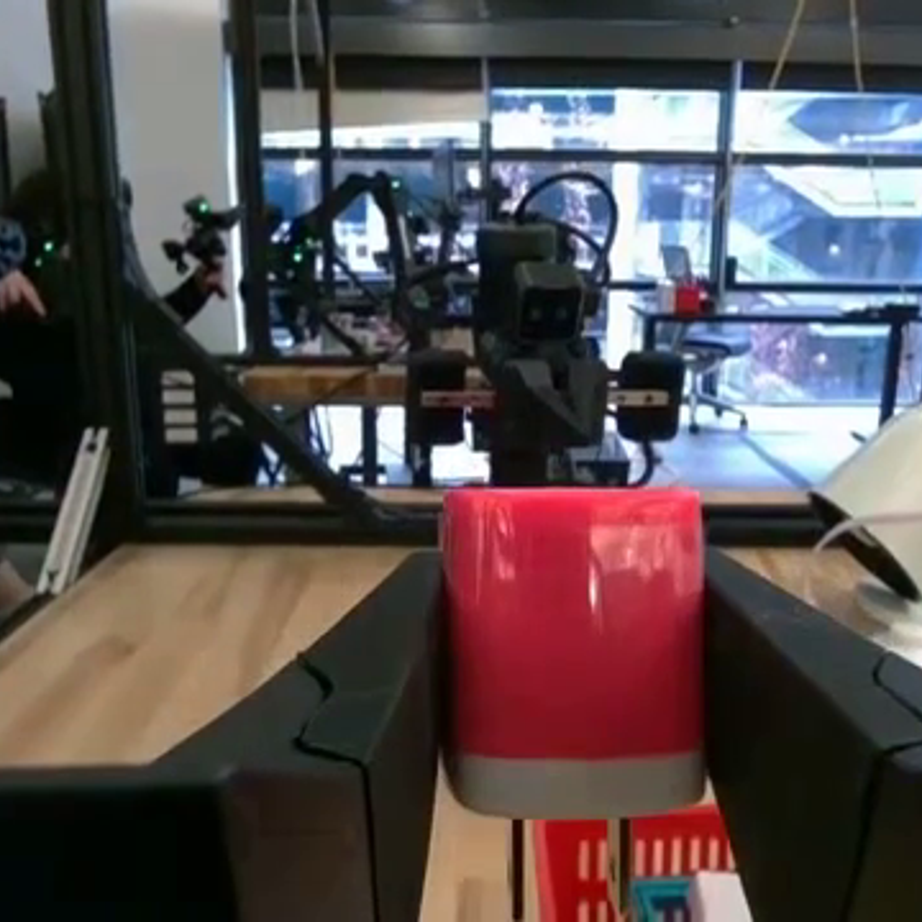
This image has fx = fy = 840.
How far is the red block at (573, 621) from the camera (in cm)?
9.0
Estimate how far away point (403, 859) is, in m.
0.074
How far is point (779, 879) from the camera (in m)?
0.078
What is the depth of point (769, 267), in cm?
421.8
